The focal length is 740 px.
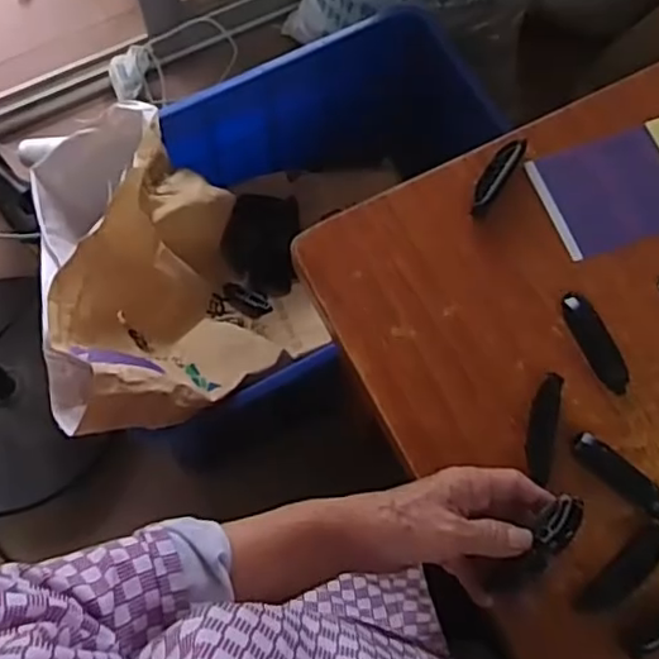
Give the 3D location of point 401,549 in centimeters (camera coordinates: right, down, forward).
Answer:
(4.4, 13.4, 47.1)

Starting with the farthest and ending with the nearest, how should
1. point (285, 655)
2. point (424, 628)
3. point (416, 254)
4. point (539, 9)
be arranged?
1. point (539, 9)
2. point (416, 254)
3. point (424, 628)
4. point (285, 655)

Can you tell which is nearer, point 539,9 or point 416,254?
point 416,254

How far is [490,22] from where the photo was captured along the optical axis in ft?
3.658

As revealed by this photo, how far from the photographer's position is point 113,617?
1.366 feet

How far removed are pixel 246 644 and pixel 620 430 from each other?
0.353 m

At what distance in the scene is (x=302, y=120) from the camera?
108.2cm

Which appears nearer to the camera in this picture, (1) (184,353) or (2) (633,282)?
(2) (633,282)

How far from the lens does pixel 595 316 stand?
1.859ft

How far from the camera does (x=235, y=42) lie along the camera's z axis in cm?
127.2

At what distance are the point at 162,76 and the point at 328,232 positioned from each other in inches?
32.07

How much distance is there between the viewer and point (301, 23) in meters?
1.266

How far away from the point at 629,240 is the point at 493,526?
257mm

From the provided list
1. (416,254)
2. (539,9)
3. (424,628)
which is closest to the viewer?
(424,628)

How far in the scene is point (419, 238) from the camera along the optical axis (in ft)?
1.969

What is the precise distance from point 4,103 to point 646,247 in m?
1.065

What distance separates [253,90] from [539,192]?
53.4cm

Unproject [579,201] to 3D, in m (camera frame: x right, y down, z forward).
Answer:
(0.203, -0.104, 0.605)

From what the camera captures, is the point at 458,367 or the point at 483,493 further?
the point at 458,367

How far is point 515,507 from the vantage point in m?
0.507

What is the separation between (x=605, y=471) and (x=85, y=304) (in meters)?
0.529

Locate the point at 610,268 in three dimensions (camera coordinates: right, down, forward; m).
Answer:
(0.218, -0.048, 0.584)

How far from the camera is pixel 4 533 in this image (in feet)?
3.533
